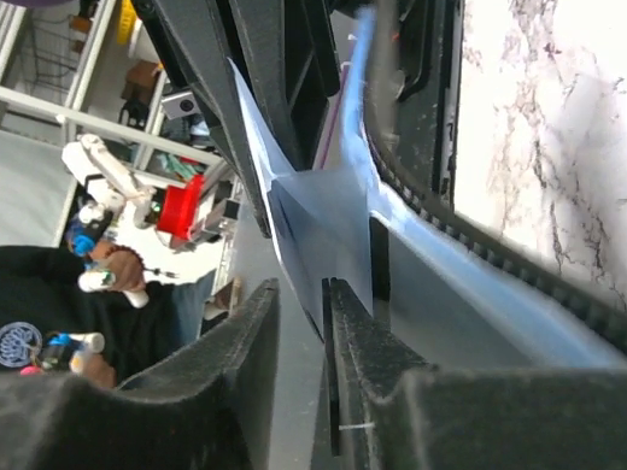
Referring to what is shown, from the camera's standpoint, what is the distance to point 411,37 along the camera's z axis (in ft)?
1.317

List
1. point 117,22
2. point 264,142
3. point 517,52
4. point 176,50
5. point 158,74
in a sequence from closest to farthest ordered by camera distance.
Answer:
point 264,142
point 176,50
point 517,52
point 117,22
point 158,74

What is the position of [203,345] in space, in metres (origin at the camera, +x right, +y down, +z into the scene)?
(-0.022, 0.022, 0.093)

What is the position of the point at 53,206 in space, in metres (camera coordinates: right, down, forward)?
(-1.321, -0.145, 2.412)

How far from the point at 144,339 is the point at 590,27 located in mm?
1061

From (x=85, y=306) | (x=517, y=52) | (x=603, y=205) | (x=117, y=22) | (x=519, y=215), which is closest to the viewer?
(x=603, y=205)

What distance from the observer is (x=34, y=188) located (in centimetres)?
237.0

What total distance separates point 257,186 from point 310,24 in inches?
2.98

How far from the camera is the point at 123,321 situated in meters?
1.094

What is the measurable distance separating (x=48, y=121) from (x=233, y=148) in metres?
2.480

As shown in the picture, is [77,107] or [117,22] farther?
[117,22]

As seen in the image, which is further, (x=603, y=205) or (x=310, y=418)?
(x=310, y=418)

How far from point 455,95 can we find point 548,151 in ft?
0.377

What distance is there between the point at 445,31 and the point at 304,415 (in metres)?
0.346

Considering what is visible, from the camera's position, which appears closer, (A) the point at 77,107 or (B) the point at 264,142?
(B) the point at 264,142

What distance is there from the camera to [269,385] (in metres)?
0.102

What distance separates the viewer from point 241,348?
0.295ft

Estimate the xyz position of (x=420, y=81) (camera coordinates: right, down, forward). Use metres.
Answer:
(0.087, -0.125, 0.379)

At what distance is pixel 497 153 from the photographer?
0.285 m

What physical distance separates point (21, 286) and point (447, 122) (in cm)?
102.7

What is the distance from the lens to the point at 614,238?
20.5cm

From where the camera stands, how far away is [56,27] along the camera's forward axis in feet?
6.649

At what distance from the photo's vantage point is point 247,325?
4.03 inches
